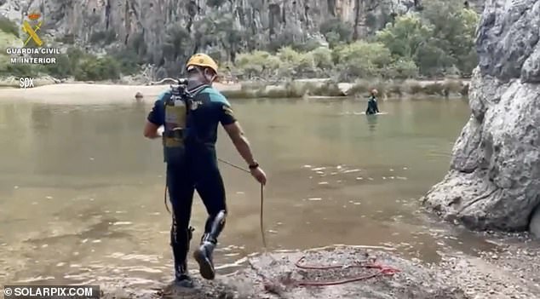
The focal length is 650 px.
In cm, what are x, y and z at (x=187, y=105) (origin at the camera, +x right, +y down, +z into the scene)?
(-63, -34, 504)

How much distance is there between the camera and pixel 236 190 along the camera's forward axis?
10.6m

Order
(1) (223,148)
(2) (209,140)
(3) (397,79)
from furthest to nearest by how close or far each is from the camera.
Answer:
(3) (397,79)
(1) (223,148)
(2) (209,140)

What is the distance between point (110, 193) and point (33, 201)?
1167 mm

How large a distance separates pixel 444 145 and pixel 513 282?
10.9 metres

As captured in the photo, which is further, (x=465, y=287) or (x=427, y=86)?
(x=427, y=86)

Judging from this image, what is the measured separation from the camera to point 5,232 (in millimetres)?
7949

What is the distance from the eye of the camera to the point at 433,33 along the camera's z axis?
59.1 meters

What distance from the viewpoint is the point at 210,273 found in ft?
16.6

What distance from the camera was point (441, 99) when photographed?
123ft

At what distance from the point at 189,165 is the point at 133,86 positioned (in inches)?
2180

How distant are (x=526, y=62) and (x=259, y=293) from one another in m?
4.39

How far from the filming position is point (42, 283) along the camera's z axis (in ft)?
19.6

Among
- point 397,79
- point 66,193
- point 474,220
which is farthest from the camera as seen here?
point 397,79

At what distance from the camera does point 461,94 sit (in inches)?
1572

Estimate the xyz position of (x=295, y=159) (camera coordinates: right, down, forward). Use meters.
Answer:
(0.55, 0.22, 14.23)

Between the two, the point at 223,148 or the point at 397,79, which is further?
the point at 397,79

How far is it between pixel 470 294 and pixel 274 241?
2.62 meters

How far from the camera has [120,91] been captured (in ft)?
172

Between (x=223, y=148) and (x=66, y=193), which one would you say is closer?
(x=66, y=193)

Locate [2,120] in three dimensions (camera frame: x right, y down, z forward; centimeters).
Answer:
(-1038, -112, 2538)

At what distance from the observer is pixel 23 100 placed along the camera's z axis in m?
40.0

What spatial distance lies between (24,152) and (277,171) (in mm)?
6681
